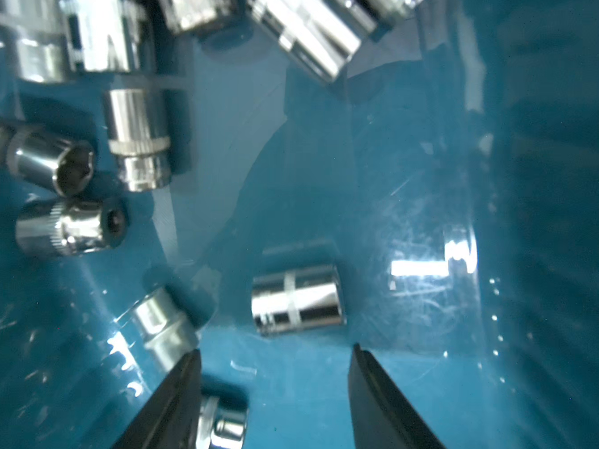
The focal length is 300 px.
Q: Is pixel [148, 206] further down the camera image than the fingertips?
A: No.
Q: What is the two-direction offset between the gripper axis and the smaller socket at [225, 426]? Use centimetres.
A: Move 2.0 centimetres left and 4.0 centimetres down.
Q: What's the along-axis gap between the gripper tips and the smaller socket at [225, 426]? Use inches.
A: Around 0.2 inches to go.
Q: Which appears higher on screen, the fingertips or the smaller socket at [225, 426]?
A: The fingertips are higher in the image.
